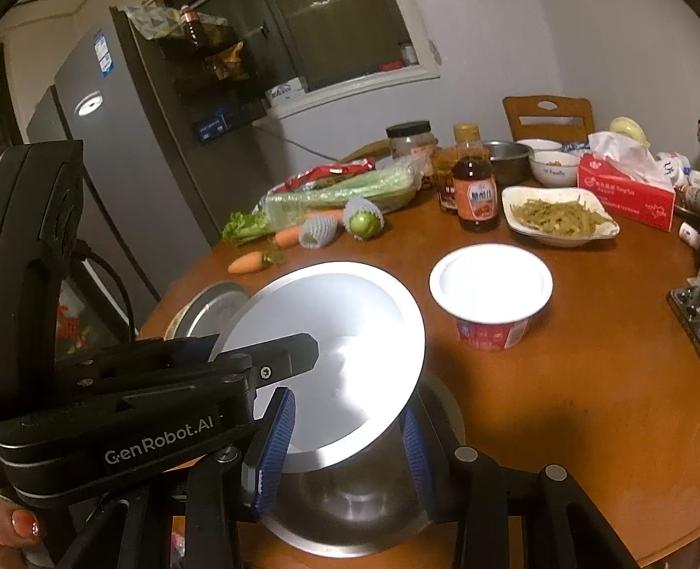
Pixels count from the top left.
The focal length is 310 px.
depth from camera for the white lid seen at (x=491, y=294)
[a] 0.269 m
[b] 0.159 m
[a]

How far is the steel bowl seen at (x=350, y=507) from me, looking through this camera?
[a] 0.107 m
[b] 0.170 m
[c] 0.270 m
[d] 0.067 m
[b]

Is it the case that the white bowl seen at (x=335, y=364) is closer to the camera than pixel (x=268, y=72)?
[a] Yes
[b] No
[a]

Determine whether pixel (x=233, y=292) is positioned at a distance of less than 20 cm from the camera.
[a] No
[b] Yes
[a]

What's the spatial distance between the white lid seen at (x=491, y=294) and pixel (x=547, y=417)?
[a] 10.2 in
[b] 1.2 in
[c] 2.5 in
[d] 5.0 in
[d]

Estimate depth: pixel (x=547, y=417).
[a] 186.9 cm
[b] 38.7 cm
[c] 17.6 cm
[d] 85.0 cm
[c]

